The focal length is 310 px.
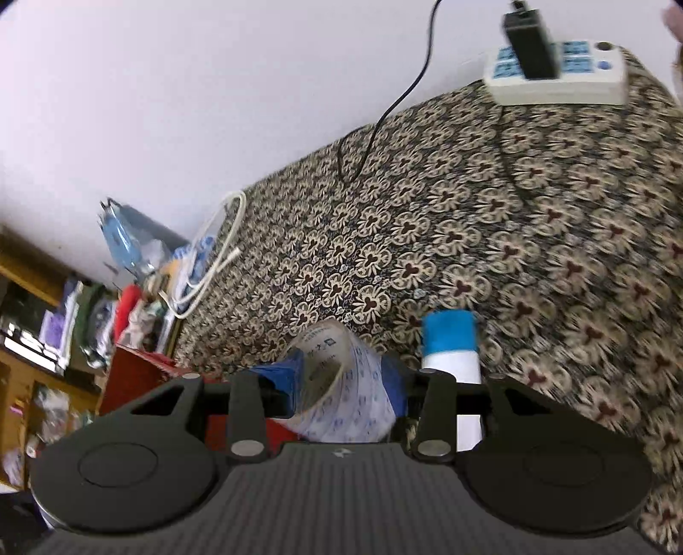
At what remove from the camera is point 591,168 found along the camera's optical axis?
19.5cm

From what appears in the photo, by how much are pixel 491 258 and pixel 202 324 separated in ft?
1.447

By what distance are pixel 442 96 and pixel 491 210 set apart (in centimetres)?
21.9

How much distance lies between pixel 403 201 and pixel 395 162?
0.074 meters

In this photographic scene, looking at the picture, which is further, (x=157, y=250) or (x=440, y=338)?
(x=157, y=250)

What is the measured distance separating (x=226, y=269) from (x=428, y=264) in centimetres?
37.1

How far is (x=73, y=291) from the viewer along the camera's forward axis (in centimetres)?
105.5

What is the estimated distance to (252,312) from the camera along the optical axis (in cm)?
41.0

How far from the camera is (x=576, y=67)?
0.197 metres

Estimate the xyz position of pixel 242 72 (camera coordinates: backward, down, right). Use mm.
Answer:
(-393, -311, -154)

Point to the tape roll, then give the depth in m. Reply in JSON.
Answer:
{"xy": [341, 384], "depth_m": 0.175}

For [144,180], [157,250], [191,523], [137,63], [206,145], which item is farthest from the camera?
[157,250]

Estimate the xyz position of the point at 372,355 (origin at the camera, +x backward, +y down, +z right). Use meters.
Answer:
(-0.200, 0.050, 0.019)

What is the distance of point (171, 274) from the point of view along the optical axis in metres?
0.739

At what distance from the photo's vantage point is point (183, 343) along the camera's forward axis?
51.1 centimetres

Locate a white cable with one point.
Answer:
[216, 267]

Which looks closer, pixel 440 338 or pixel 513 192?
pixel 440 338

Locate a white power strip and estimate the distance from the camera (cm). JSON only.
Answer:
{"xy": [556, 84], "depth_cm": 21.5}

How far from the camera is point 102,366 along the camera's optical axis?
2.482 ft

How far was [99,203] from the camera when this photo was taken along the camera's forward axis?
2.627 feet

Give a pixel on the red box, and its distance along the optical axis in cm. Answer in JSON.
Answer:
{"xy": [141, 376], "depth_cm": 39.7}
